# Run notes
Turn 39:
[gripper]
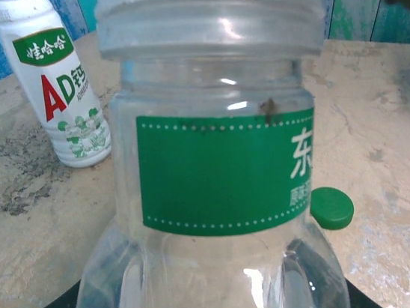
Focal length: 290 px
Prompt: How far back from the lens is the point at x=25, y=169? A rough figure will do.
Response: 14 inches

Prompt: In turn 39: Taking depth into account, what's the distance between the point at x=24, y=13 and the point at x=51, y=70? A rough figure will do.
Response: 2 inches

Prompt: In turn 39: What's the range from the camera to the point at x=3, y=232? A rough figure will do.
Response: 11 inches

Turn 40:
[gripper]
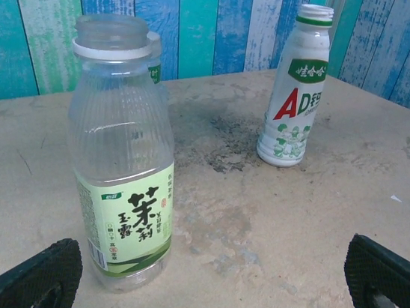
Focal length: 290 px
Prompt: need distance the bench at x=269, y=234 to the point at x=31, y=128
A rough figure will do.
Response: 14 inches

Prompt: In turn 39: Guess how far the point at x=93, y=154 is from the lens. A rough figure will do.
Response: 13 inches

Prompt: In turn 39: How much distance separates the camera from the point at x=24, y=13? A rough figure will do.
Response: 9 inches

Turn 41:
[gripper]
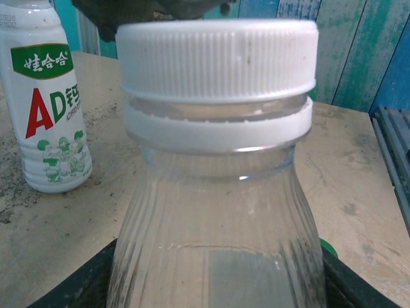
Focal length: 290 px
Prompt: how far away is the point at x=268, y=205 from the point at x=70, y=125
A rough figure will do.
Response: 10 inches

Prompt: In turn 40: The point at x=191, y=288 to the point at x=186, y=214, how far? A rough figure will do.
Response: 3 inches

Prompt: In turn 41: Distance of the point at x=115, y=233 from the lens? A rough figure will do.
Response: 11 inches

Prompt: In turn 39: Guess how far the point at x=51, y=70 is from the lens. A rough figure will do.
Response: 10 inches

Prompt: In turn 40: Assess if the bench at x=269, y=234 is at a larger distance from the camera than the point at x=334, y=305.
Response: yes

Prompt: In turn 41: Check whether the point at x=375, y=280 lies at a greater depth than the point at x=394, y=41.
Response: no

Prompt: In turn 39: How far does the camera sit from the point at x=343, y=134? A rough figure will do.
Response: 13 inches

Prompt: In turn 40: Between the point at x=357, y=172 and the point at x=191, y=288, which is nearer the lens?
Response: the point at x=191, y=288

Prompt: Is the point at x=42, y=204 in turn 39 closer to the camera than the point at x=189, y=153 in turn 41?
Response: no

